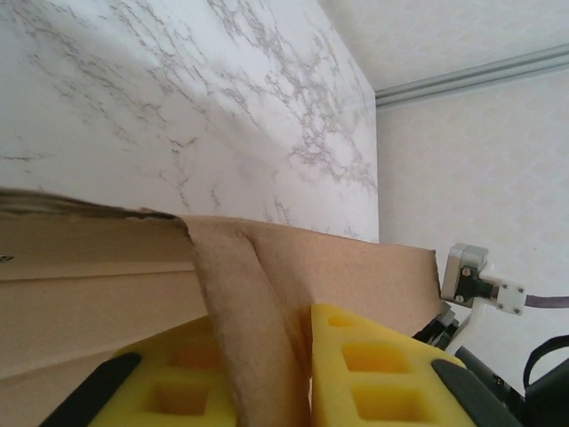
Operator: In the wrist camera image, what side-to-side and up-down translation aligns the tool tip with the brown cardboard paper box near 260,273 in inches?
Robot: left 0.2 inches, up 0.9 inches
